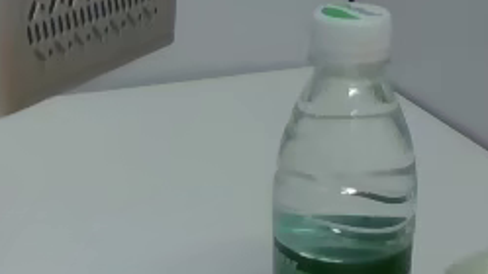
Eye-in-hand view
The white cap @ column 347, row 32 is roughly 1.2 inches across.
Straight-line distance, the white cap @ column 347, row 32 to the bottle @ column 343, row 192: 2.5 inches.
